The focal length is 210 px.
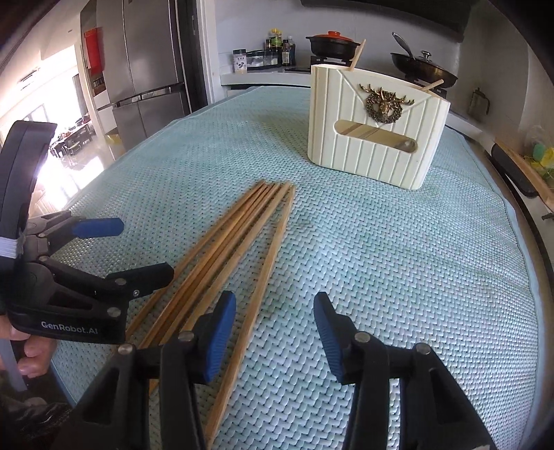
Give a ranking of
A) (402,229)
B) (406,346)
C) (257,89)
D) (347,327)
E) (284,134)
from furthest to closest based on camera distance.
(257,89), (284,134), (402,229), (406,346), (347,327)

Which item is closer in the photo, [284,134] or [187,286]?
[187,286]

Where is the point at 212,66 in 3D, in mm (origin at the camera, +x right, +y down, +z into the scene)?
(-247, -694, 619)

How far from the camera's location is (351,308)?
139mm

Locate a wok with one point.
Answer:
(421, 70)

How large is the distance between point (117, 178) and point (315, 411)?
0.40 m

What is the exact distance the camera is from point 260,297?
0.14 meters

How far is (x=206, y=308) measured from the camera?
0.451ft

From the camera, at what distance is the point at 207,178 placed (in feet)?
0.81

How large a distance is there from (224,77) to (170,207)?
2.640 feet

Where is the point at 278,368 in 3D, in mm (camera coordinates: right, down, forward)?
(3, 79, 114)

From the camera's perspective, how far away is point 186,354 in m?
0.06

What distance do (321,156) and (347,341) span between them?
0.23m

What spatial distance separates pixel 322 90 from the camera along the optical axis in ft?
0.59

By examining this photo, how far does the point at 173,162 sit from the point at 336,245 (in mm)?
265

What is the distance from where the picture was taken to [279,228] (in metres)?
0.18

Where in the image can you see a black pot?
[332,43]

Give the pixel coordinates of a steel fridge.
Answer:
[145,70]

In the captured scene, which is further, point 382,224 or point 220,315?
point 382,224

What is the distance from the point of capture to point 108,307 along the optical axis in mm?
82
